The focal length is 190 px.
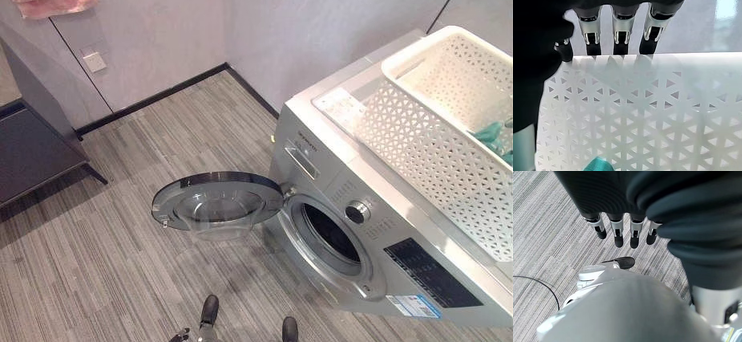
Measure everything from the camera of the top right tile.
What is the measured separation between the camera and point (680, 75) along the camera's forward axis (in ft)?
0.46

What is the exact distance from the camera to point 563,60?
0.16 m

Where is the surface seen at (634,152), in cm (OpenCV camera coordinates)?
(0.7, 6.4, 17.5)

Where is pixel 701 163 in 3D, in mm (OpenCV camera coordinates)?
(62, 67, 162)

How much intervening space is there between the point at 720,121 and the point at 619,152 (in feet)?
0.30

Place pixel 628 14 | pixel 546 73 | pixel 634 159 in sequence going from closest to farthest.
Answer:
1. pixel 546 73
2. pixel 628 14
3. pixel 634 159

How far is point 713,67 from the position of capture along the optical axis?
133 mm

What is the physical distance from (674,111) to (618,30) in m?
0.08

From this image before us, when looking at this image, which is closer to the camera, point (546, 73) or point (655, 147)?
point (546, 73)

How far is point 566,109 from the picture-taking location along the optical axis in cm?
18.0

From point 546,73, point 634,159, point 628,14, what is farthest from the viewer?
point 634,159

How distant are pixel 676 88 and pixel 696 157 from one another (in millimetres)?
63

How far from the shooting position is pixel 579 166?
199mm

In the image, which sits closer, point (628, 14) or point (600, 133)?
point (628, 14)

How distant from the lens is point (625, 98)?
162 millimetres

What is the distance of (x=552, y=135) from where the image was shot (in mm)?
194

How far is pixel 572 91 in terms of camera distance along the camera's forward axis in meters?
0.17

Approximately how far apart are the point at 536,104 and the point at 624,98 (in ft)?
0.36

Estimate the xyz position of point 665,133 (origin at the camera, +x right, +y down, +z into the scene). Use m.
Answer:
(0.032, 0.041, 0.161)

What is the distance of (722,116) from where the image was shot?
0.495 feet

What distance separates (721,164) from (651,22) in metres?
0.12

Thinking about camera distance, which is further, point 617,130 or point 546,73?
point 617,130
